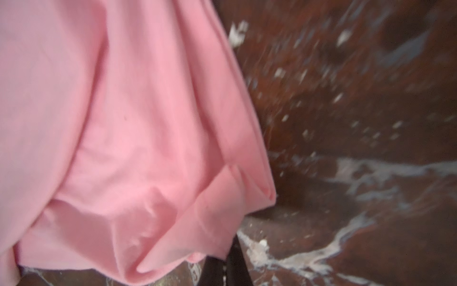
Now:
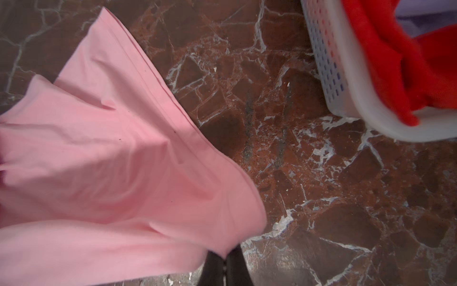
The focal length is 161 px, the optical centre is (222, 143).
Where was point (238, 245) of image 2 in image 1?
on the gripper
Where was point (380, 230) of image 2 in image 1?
out of view
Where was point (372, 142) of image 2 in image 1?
out of view
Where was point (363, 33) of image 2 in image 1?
moved
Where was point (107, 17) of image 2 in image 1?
out of view
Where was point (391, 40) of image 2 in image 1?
moved
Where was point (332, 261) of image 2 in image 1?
out of view
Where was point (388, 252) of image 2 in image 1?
out of view
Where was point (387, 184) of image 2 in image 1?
out of view
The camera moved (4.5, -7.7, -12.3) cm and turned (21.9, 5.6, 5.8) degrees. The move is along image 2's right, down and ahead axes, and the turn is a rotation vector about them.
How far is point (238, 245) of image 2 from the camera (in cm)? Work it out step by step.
In image 1: it moves with the camera, so can't triangulate
Estimated depth ≈ 7.9 cm
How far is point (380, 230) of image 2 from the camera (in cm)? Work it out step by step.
In image 1: out of view, so can't triangulate
Estimated depth ≈ 19.1 cm
